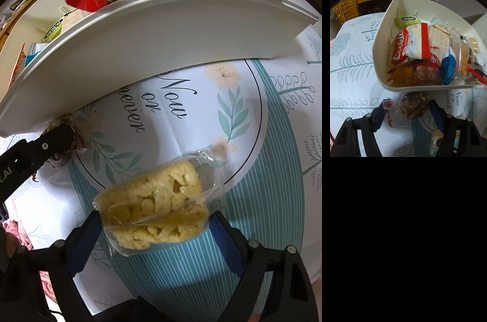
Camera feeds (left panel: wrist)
does the camera sit more than 60mm from the yellow crumbly cake @ (155, 208)
(yes/no)
Answer: yes
In this image, which is closer: the spot at pixel (72, 157) or the spot at pixel (126, 246)?
Answer: the spot at pixel (126, 246)
Range to the spot at pixel (111, 287)? Use millimetres.
Answer: 145mm
Assess if the spot at pixel (94, 61) is at a larger distance from the camera than the spot at pixel (202, 259). (yes/no)
Answer: no
